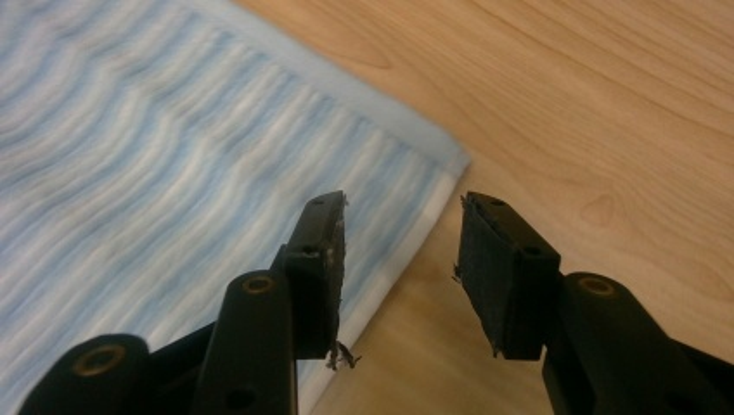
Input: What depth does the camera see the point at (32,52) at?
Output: Maybe 16.9 centimetres.
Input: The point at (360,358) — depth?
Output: Depth: 14.1 centimetres.
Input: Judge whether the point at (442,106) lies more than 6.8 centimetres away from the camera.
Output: yes
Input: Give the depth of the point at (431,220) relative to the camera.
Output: I'd estimate 15.2 centimetres.
